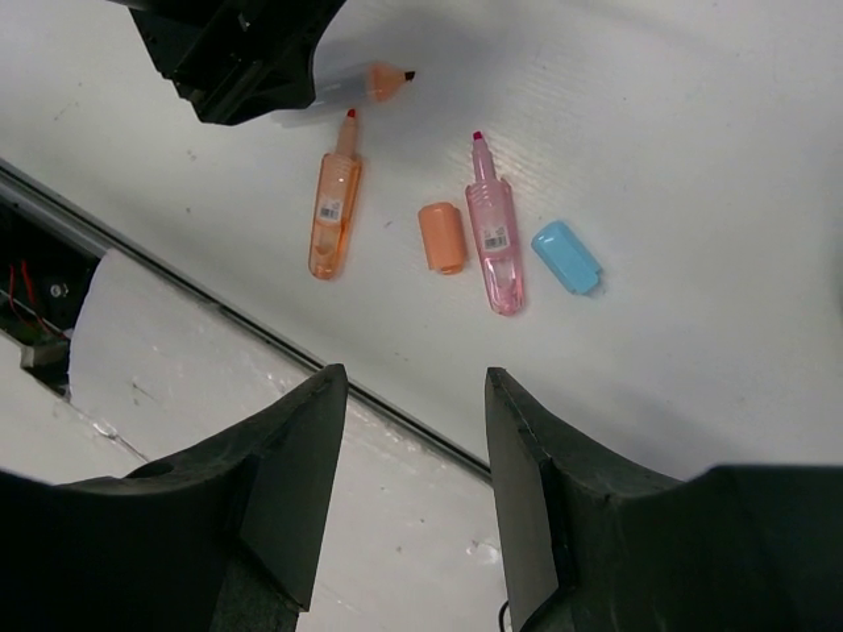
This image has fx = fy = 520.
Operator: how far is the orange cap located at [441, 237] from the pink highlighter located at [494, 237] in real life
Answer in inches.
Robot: 1.3
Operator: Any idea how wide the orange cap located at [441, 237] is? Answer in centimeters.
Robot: 2.5
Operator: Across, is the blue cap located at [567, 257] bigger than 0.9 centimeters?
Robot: yes
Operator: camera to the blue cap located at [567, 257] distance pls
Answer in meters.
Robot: 0.305
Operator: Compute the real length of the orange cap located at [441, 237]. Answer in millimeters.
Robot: 46
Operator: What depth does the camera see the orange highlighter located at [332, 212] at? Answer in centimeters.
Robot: 34.3
